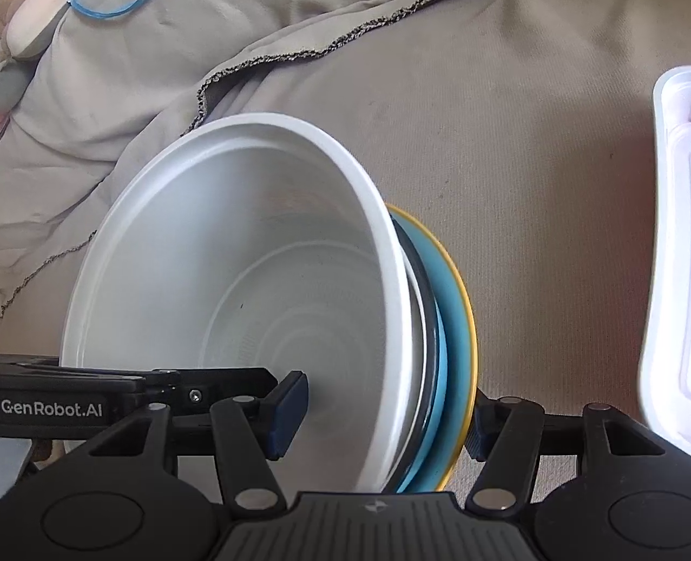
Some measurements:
1. Which one is deeper in the image, the point at (x=522, y=162) or the white bowl located at (x=219, y=256)? Tell me briefly.
Farther: the point at (x=522, y=162)
2. From this vantage point, how far off is the point at (x=147, y=58), in inches? A rough figure will do. Tell me briefly.
Around 18 in.
3. Which one is more distant from the lens: the point at (x=95, y=45) or the point at (x=121, y=444)? Answer in a sentence.
The point at (x=95, y=45) is more distant.
